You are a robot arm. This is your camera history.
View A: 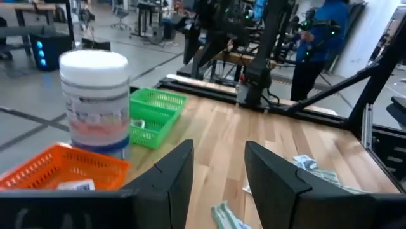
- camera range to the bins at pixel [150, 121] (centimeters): 59.3
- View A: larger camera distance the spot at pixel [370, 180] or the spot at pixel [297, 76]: spot at pixel [297, 76]
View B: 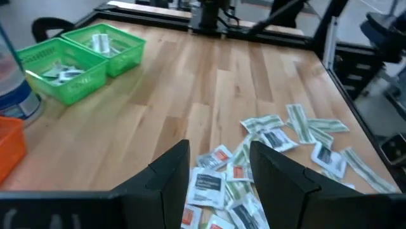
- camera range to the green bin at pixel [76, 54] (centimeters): 43.6
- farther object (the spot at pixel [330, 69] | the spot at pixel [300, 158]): spot at pixel [330, 69]
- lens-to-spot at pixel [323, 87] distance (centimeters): 52.4
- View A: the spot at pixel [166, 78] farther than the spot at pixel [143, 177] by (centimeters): 87.5
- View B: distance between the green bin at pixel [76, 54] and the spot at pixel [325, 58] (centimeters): 66.2
